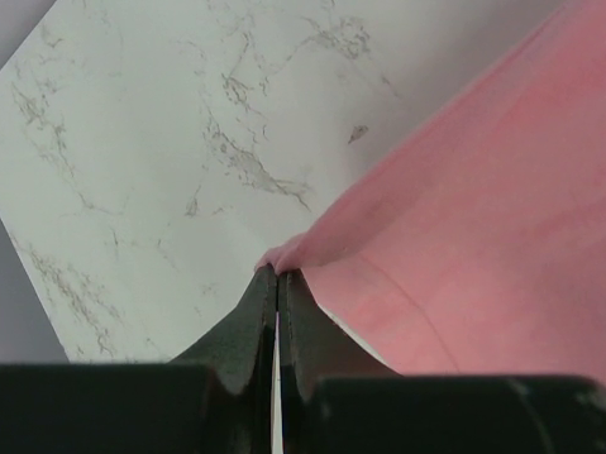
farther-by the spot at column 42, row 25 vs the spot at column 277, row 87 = 6.3cm
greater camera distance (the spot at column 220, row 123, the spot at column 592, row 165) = the spot at column 220, row 123
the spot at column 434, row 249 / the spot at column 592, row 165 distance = 7.1cm
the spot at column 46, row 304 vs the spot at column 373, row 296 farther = the spot at column 46, row 304
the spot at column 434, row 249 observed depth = 22.8cm
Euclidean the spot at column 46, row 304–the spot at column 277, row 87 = 25.9cm
